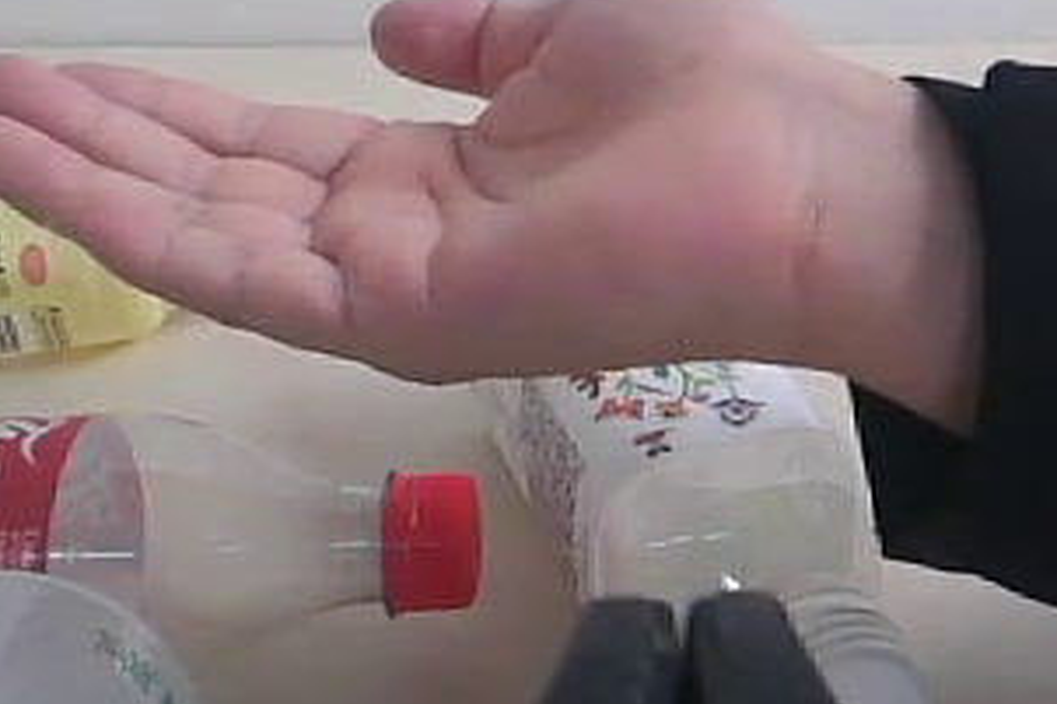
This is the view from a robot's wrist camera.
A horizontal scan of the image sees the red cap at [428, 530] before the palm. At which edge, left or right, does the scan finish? Right
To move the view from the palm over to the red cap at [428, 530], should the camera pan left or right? Left
